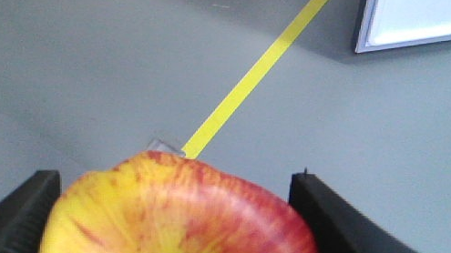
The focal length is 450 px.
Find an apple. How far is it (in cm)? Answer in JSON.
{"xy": [163, 238], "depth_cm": 9.5}
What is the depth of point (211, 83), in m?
1.493
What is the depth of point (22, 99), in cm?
157.1
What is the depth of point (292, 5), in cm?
170.2
